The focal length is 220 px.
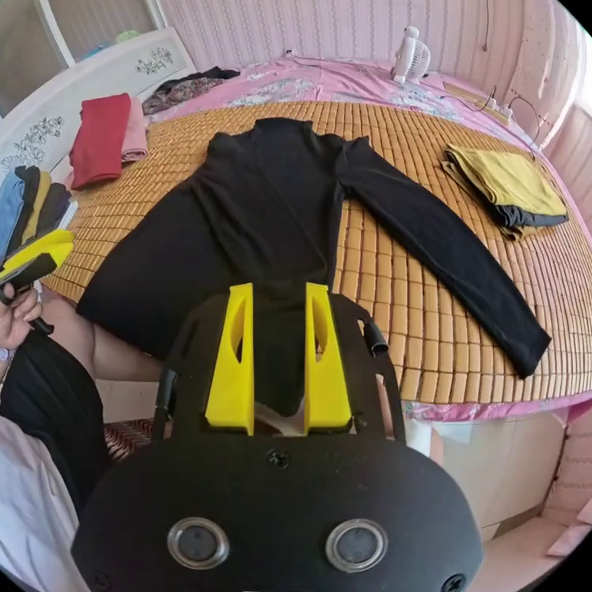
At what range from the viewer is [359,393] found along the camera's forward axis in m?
0.067

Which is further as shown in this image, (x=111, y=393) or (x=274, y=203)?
(x=111, y=393)

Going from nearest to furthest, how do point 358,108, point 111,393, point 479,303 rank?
1. point 479,303
2. point 358,108
3. point 111,393

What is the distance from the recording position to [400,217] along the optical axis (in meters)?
0.316

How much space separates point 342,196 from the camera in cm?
34.0

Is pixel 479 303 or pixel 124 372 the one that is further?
pixel 124 372

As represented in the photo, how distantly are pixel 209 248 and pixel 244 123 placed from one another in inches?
18.62

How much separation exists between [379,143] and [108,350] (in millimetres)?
785

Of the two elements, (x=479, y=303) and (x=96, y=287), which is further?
(x=96, y=287)

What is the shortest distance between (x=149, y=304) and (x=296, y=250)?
24.0 centimetres

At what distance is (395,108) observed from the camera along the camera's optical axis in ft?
1.679

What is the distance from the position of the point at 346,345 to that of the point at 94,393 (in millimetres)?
451

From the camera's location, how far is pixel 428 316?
10.24 inches

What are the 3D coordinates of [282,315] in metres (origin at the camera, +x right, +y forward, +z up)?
(-0.017, 0.273, -0.024)

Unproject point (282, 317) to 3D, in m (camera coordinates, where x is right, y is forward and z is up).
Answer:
(-0.016, 0.272, -0.027)

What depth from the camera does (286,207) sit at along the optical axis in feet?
1.117

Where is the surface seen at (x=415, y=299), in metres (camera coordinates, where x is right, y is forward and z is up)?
(0.159, 0.270, -0.006)

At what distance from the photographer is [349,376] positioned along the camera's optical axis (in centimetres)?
7.2

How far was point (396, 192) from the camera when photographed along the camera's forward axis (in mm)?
340

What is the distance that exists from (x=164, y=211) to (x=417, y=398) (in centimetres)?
50.4

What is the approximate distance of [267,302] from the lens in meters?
0.280

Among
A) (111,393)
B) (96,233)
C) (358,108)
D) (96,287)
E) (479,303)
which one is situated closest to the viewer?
(479,303)

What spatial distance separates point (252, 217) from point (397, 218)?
231mm
